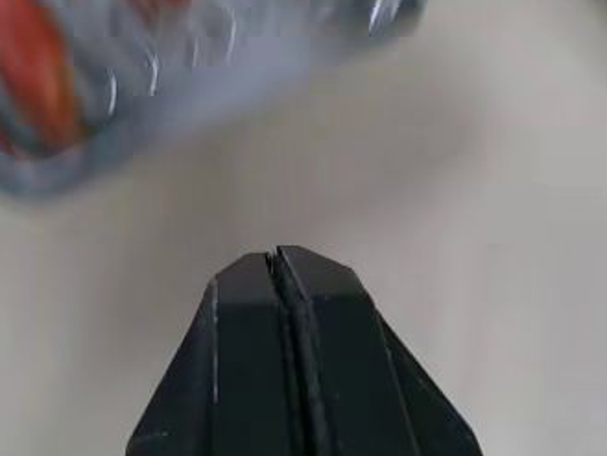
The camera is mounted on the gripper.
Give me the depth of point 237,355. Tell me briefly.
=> About 69 millimeters.
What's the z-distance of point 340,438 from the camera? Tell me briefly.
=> 62 millimeters from the camera.
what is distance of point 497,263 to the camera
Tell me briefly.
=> Depth: 218 millimeters.
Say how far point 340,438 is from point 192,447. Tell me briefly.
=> I'd say 13 millimeters.
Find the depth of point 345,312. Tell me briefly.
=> That's 75 millimeters.
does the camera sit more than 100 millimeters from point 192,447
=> no
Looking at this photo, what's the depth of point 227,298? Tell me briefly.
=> Roughly 77 millimeters from the viewpoint.
